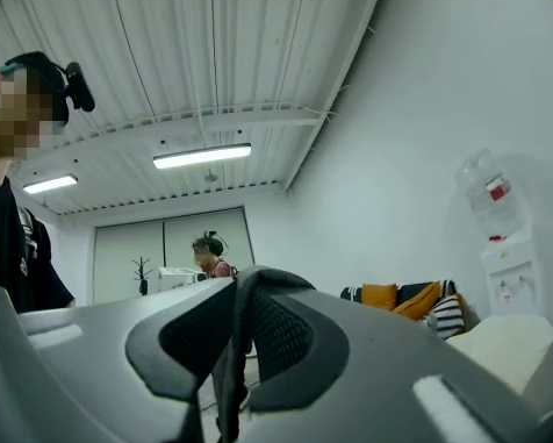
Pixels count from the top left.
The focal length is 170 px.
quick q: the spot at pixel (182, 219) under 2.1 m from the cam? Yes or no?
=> no
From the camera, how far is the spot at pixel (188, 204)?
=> 3.16 m
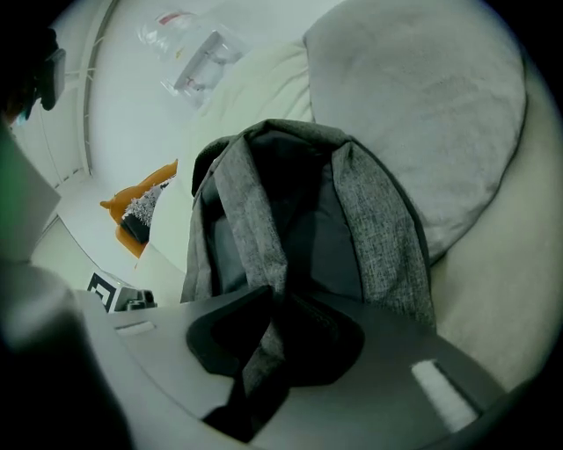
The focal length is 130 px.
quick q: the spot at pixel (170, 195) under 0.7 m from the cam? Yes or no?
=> yes
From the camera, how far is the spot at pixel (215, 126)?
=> 0.21 m
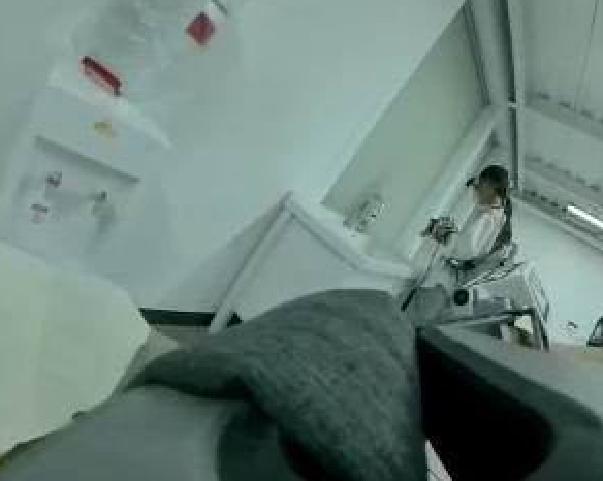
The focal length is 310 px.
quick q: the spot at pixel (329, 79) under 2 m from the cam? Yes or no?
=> yes
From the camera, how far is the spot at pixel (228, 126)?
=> 1.13 m
